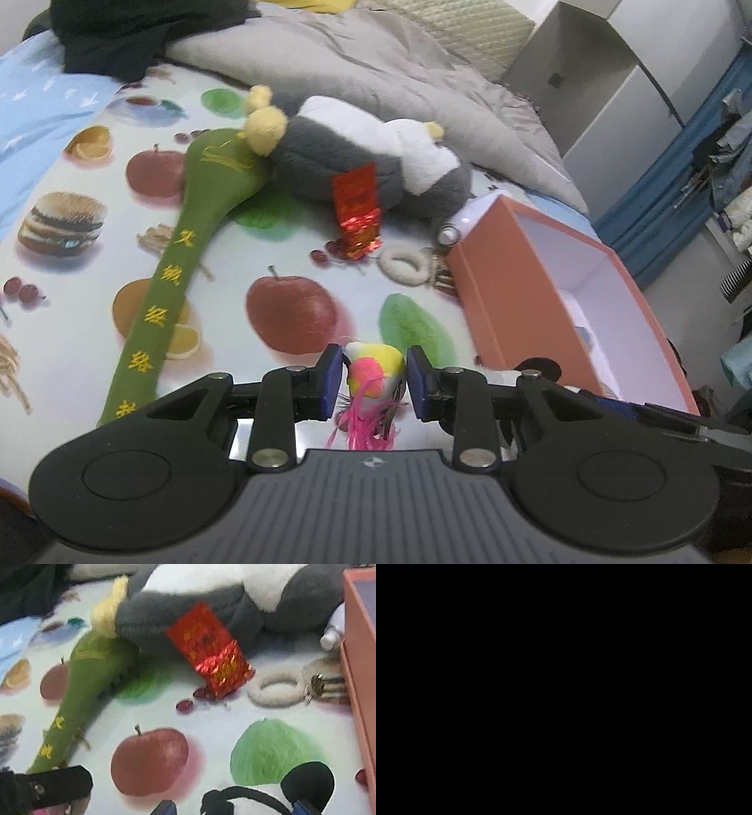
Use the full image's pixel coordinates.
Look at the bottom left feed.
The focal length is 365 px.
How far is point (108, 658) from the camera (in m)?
0.421
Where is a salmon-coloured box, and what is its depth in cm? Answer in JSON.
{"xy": [374, 720], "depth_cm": 27.0}
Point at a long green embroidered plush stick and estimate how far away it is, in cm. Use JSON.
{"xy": [79, 691], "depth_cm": 39.8}
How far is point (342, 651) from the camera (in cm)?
38.1
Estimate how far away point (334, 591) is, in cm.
38.8
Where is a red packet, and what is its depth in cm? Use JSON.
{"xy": [212, 652], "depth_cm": 40.5}
